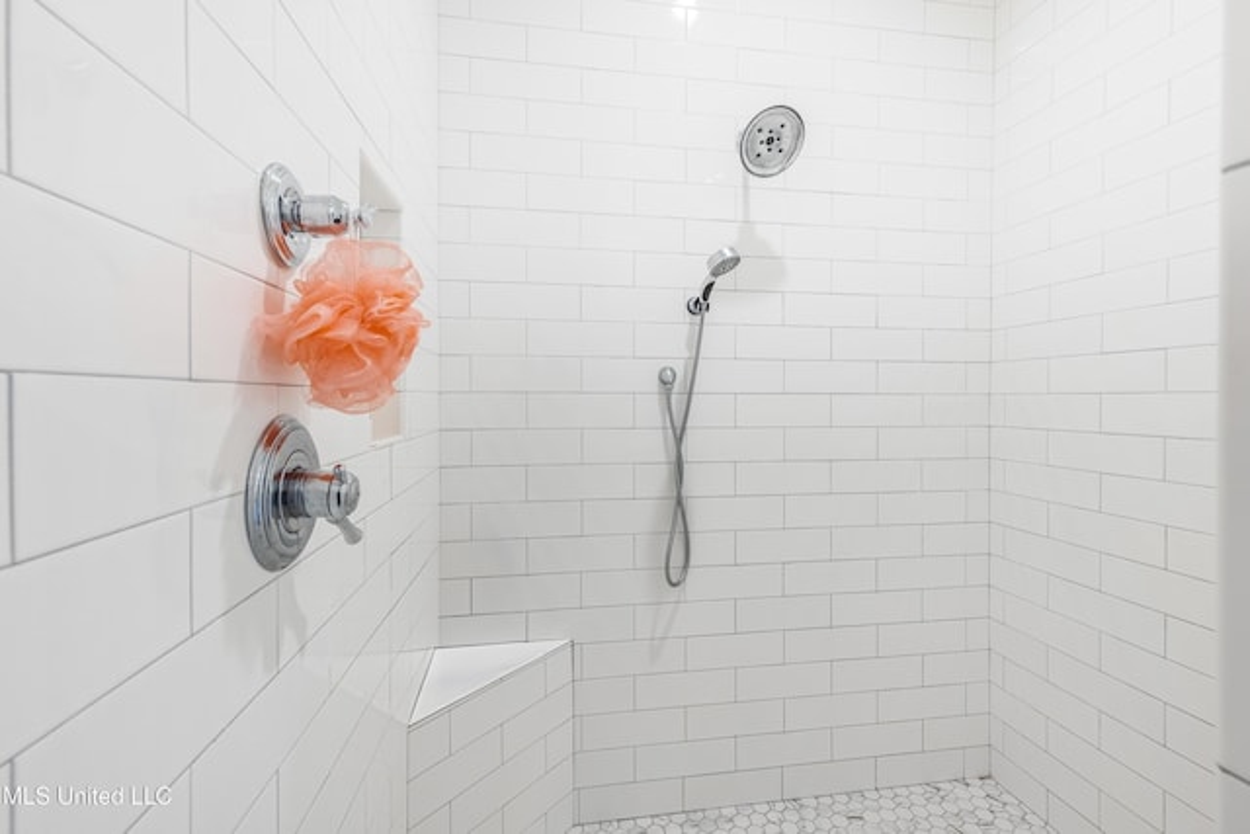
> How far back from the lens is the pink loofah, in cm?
71.7
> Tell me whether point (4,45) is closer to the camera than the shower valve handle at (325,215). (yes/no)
yes
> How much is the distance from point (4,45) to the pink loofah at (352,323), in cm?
33.2
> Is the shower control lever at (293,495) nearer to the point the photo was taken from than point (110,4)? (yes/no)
no
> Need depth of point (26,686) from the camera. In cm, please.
44.7
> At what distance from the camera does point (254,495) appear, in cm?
72.0
